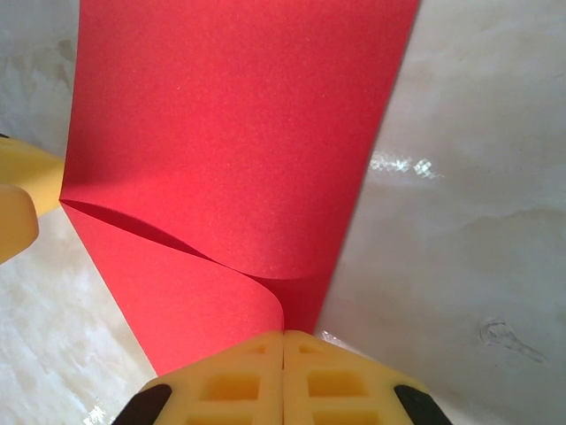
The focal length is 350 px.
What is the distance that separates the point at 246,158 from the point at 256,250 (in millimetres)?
28

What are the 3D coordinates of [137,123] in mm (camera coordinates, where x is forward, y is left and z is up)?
(121, 51, 32)

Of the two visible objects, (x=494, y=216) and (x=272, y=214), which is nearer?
(x=494, y=216)

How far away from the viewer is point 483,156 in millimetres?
76

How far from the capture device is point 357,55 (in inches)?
3.35

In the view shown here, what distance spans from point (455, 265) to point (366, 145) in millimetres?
36

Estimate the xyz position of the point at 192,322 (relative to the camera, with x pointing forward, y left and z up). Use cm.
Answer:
(12.7, 3.3, -3.9)

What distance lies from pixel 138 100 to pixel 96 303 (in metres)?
0.09

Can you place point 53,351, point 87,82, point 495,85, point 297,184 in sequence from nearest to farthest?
1. point 495,85
2. point 297,184
3. point 87,82
4. point 53,351

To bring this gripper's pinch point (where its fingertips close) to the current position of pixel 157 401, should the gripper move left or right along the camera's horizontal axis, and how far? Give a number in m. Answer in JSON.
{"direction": "left", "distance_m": 0.022}

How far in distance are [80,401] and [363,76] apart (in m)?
0.20

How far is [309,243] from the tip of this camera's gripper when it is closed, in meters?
0.03

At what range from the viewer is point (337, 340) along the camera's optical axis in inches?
3.93

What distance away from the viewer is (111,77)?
4.87 inches

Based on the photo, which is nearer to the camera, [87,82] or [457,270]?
[457,270]

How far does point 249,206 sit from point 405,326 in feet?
0.18

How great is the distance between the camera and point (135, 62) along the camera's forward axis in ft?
0.38

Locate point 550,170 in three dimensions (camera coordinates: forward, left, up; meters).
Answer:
(0.071, -0.055, 0.009)

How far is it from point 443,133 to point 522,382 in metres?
0.06

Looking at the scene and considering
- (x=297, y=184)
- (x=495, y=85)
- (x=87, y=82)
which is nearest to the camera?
(x=495, y=85)

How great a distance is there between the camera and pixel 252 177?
105mm

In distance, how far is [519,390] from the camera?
3.13 inches

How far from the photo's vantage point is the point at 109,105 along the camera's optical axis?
12.7 cm

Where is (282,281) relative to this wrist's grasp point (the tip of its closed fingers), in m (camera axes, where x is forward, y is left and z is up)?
(0.012, 0.001, 0.016)

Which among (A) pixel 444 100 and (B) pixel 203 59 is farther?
(B) pixel 203 59

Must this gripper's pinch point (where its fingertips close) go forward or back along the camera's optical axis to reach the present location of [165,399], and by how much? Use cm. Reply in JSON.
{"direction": "back", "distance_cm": 3.4}

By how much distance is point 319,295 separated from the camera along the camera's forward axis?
0.10 meters
